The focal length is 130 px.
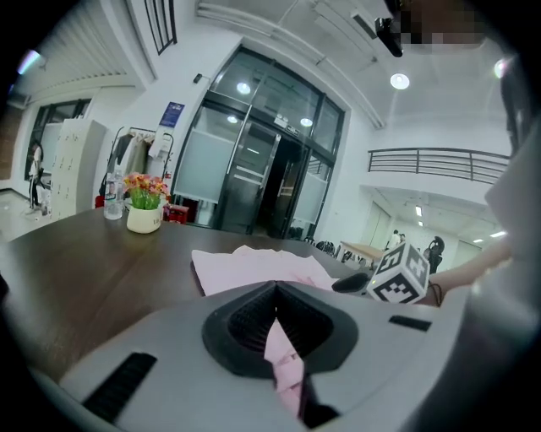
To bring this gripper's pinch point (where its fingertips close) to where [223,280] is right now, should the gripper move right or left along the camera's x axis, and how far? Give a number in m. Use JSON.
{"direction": "left", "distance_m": 0.115}

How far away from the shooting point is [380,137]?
124.00 inches

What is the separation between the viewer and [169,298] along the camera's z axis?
0.531ft

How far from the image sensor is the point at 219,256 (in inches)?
13.58

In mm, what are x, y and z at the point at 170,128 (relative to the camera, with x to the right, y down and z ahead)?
(-1643, -1434, 1473)

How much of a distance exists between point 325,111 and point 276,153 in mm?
2135

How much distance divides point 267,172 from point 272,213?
3.255 feet

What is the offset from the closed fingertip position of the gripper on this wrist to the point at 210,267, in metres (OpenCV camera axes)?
(-0.157, 0.068, 0.169)

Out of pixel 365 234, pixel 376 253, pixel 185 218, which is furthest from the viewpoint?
pixel 365 234

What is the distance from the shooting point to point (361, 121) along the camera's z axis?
3.090 meters

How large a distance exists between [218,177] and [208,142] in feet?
2.366

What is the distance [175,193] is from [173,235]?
89.74 inches

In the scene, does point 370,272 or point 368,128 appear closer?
point 370,272

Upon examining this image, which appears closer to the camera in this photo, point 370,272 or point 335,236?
point 370,272

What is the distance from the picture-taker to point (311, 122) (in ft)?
9.360

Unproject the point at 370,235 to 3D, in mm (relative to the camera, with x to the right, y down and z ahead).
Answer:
(4113, 767, 4597)

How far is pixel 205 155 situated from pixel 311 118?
2810 mm

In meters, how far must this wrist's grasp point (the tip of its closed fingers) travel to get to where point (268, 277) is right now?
0.239

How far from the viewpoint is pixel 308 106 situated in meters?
2.704

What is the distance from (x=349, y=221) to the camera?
368.4 cm

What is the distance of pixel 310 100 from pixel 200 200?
3769 mm

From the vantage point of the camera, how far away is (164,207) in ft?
5.022

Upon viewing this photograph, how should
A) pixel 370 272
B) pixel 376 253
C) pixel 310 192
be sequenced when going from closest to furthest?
pixel 370 272
pixel 376 253
pixel 310 192

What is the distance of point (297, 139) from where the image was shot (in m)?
2.686

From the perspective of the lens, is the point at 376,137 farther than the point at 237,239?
Yes

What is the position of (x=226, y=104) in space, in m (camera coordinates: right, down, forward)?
(-0.886, -2.203, 1.911)

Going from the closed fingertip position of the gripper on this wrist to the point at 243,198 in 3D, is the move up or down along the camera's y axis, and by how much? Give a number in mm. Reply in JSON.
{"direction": "up", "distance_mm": 442}
